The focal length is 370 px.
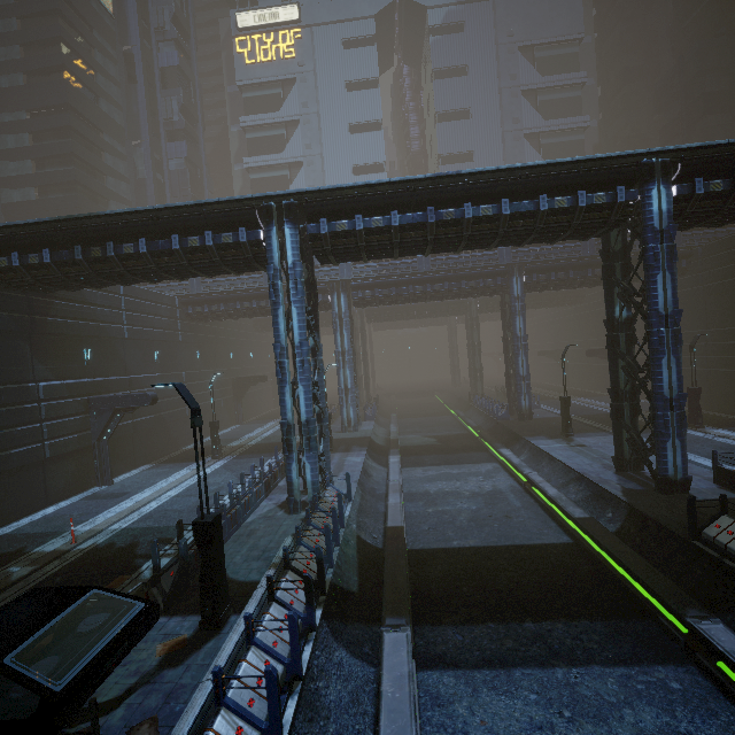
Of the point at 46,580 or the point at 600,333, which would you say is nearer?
the point at 46,580

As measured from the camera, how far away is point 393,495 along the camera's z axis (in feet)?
53.9

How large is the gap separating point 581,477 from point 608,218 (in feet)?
35.1

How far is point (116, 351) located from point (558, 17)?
69206 millimetres

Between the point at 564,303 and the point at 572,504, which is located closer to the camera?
the point at 572,504

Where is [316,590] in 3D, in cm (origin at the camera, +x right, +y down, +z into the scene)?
(-128, 558, 918)

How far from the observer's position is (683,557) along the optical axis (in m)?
10.3

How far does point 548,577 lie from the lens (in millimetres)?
10984

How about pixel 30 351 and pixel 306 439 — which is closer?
pixel 306 439

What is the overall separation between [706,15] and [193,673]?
6841 centimetres

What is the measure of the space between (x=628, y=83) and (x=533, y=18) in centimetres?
1589

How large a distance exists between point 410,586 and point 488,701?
3957 mm

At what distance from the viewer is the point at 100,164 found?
139 feet

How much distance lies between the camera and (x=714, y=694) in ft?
23.1

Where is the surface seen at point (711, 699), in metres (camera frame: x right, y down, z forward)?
(6.50, 6.28, 6.95)

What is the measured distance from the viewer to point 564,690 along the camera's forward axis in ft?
24.2

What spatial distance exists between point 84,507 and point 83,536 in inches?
164

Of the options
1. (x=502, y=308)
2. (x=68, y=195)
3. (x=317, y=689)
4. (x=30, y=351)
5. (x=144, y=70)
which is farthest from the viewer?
(x=144, y=70)

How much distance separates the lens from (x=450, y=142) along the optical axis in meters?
52.3

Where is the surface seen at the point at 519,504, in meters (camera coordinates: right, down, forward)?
(6.68, 6.02, 16.12)

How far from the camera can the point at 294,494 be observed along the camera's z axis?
1427 cm

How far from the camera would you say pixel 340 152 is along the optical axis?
2108 inches

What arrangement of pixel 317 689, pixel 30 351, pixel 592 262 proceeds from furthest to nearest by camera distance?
pixel 592 262 > pixel 30 351 > pixel 317 689
